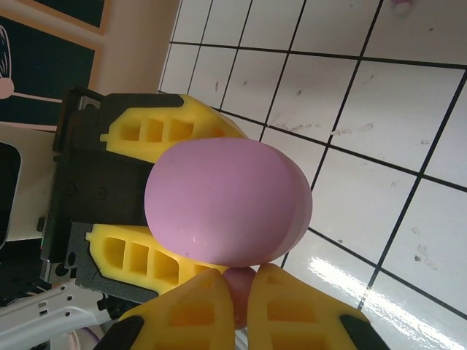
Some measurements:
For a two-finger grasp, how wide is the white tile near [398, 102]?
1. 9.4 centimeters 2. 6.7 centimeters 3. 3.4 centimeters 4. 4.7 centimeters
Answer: 1.
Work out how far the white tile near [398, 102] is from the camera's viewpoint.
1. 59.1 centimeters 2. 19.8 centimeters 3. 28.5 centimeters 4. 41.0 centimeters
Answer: 3.
